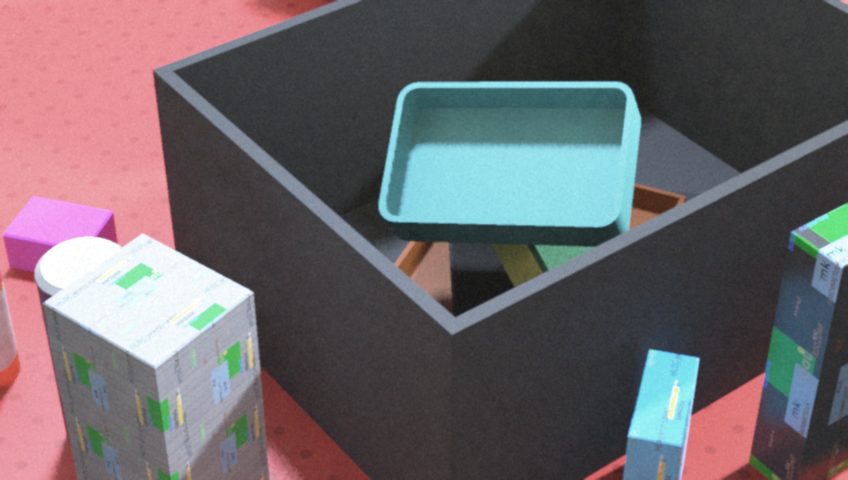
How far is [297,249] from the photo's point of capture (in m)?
0.901

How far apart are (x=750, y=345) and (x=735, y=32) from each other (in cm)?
25.2

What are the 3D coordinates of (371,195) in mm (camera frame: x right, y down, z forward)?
(-38, -32, 1143)

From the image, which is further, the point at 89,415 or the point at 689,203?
the point at 689,203

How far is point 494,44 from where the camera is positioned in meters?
1.140

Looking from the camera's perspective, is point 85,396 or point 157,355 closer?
point 157,355

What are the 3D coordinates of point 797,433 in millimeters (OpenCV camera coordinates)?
(211, 109, 902)

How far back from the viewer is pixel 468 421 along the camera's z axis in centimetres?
83.6

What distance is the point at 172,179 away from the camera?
40.09 inches

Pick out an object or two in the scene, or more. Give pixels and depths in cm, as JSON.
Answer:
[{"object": "tray", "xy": [512, 163], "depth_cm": 97.5}, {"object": "box", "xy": [661, 418], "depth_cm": 85.6}]

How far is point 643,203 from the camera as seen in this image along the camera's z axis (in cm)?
112.7

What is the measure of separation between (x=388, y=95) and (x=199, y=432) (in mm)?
375

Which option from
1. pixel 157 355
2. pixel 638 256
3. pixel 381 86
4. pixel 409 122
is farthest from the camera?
pixel 381 86

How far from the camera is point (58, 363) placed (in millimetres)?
798

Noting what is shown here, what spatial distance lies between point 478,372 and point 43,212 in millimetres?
406

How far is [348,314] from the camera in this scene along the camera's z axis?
0.879 m

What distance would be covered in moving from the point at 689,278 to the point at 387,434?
0.191 metres

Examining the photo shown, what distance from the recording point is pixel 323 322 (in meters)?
0.910
